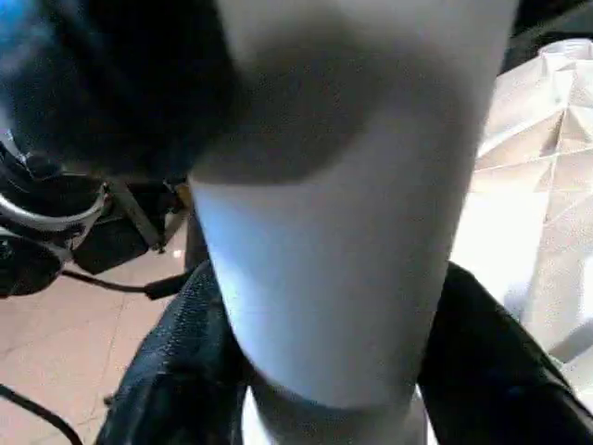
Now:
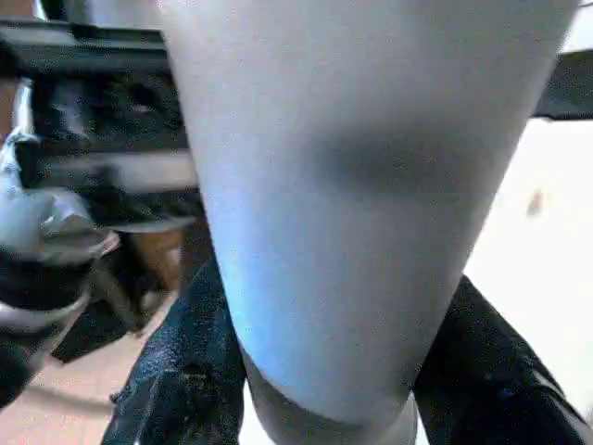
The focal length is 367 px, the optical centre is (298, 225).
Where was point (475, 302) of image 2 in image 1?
on the gripper
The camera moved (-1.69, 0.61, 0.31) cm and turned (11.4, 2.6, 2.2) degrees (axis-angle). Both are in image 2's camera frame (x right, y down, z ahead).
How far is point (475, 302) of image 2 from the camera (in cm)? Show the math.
Match in image 1: it moves with the camera, so can't triangulate
Depth ≈ 7.7 cm
